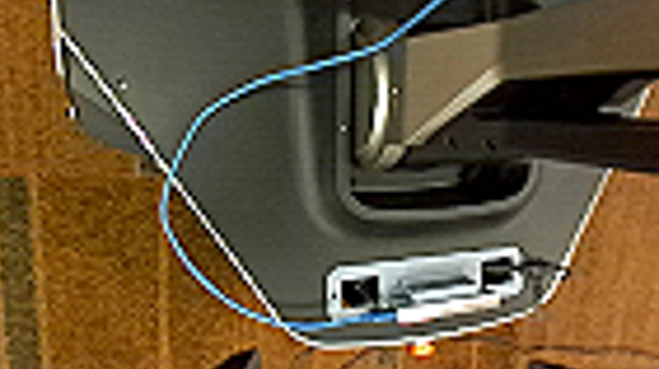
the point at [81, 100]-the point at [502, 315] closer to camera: point at [81, 100]
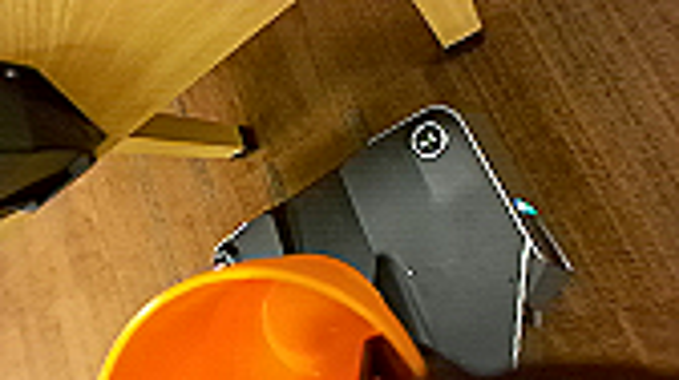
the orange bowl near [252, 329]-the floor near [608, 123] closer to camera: orange bowl
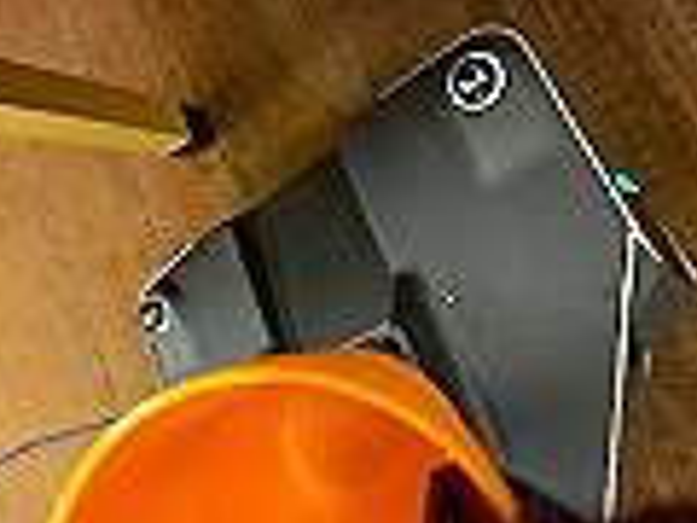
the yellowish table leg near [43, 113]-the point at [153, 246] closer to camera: yellowish table leg near [43, 113]
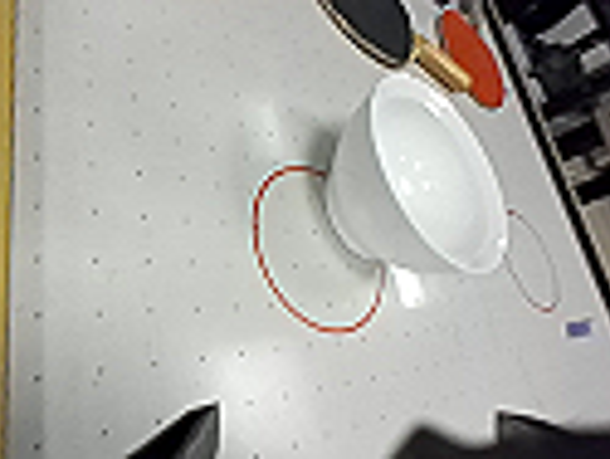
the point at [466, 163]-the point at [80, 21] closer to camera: point at [80, 21]
